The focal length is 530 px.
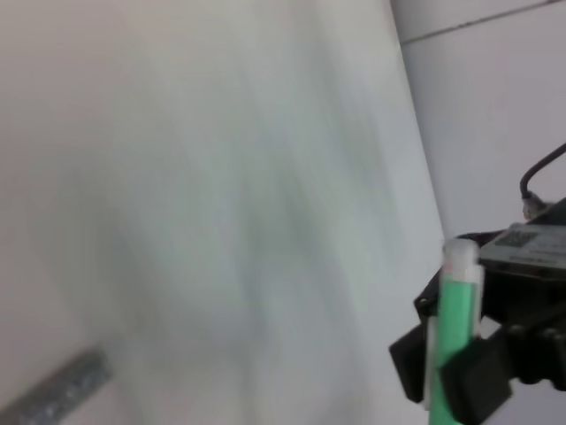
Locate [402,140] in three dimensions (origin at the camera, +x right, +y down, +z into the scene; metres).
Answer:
(0.134, -0.086, 0.632)

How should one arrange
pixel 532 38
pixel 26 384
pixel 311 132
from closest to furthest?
pixel 26 384 → pixel 311 132 → pixel 532 38

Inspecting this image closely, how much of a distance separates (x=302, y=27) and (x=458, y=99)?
0.325 meters

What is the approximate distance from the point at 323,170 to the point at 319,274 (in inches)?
3.33

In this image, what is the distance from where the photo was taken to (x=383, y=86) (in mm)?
590

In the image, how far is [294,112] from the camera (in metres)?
0.398

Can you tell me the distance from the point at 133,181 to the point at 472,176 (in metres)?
0.568

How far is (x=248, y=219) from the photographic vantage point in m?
0.329

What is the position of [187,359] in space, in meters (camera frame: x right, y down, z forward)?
(-0.051, 0.073, 0.270)

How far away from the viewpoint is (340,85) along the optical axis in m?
0.483

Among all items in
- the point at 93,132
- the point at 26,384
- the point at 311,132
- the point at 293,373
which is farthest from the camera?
the point at 311,132

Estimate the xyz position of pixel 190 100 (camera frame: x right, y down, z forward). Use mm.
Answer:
(-54, -62, 293)

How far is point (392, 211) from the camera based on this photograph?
572 mm

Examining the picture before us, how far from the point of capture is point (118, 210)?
0.241 m

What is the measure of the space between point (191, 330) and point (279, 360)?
0.297ft

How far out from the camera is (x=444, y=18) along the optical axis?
2.119ft

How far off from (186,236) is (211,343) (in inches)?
2.32

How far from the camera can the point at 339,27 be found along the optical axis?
493 millimetres

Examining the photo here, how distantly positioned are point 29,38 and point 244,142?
5.78 inches

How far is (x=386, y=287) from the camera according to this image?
1.740ft

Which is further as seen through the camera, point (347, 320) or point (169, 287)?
point (347, 320)

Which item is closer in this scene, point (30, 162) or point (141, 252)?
point (30, 162)

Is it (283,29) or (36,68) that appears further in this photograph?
(283,29)
